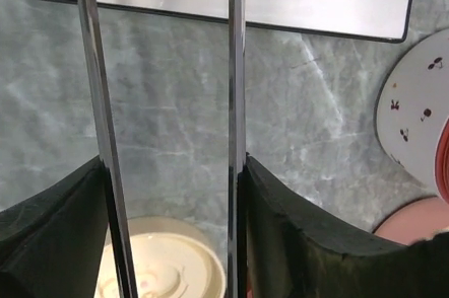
1. How close are the fingertips to the white plate at (362, 1), distance-wise? [cm]
16.0
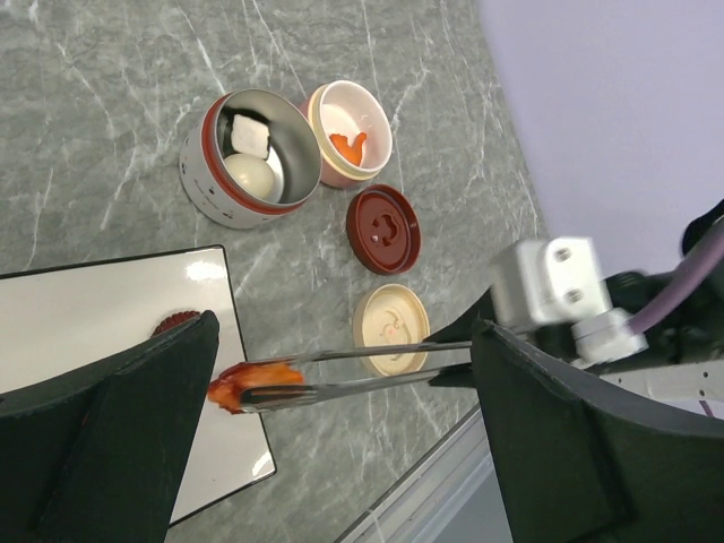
2. How close are the fingertips to the white square plate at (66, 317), distance-wise? [cm]
27.5
